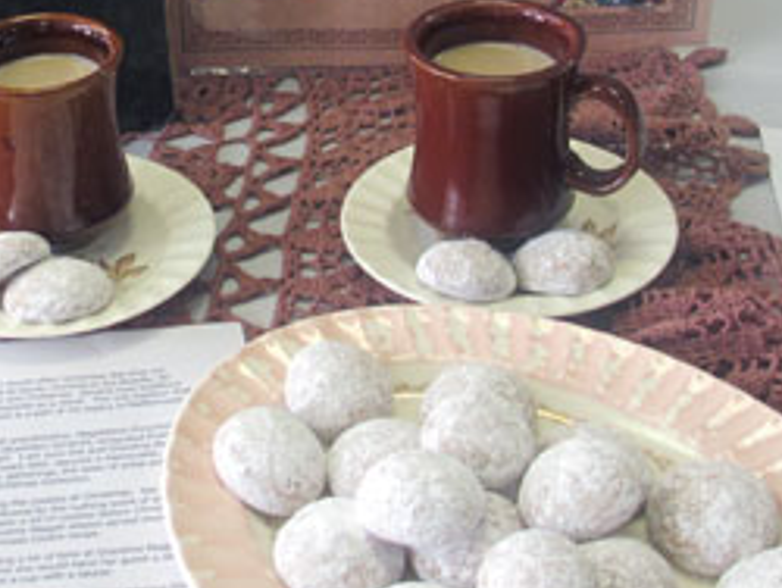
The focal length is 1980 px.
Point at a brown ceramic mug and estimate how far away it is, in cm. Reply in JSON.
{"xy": [505, 120], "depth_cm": 84.5}
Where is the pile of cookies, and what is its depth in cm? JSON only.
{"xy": [533, 561], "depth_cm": 68.0}
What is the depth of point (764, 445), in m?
0.747
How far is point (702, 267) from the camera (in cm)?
86.7
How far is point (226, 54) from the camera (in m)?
1.035
